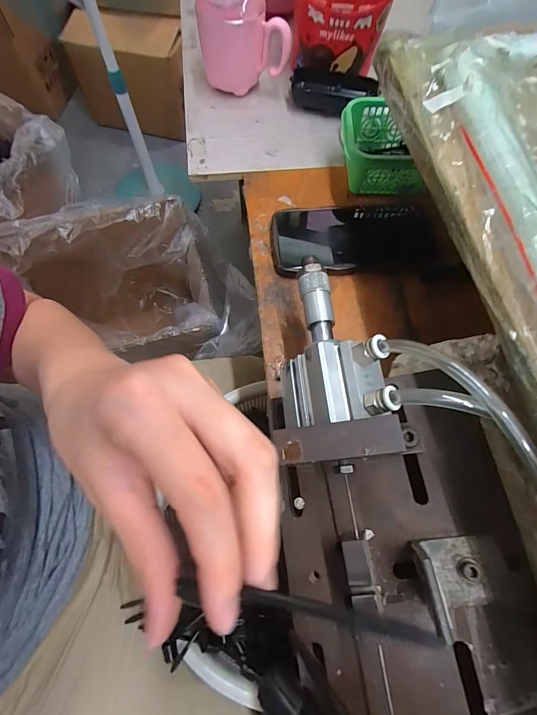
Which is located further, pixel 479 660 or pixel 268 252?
pixel 268 252

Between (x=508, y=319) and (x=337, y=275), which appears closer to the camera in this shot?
(x=508, y=319)

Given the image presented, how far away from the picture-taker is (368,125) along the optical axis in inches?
14.51

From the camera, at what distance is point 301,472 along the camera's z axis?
250mm

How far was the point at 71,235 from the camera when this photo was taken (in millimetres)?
646

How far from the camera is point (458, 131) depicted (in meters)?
0.216

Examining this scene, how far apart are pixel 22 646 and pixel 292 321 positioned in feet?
1.233

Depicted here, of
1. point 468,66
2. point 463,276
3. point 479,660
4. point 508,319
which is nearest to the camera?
point 508,319

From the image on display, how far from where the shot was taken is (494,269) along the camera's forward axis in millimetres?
183

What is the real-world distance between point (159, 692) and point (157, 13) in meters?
1.718

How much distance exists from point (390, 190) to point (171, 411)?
365mm

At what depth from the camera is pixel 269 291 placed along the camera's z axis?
1.091ft

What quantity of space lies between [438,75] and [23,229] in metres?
0.727

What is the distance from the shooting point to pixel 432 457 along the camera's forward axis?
9.11 inches

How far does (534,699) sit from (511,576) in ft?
0.181

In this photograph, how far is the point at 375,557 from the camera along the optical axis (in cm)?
22.1

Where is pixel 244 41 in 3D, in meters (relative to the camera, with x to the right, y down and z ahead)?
(-0.028, -0.366, 0.375)

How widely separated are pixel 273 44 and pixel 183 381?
49.3 cm

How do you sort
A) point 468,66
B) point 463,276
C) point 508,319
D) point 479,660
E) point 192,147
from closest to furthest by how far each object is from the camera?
point 508,319 < point 479,660 < point 468,66 < point 463,276 < point 192,147

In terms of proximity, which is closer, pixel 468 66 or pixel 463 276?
pixel 468 66

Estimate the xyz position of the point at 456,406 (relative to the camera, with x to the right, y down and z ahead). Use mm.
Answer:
(98, 25, 176)

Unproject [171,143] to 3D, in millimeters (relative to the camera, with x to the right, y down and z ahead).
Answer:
(-399, -874, 1329)

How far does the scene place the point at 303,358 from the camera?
0.751ft
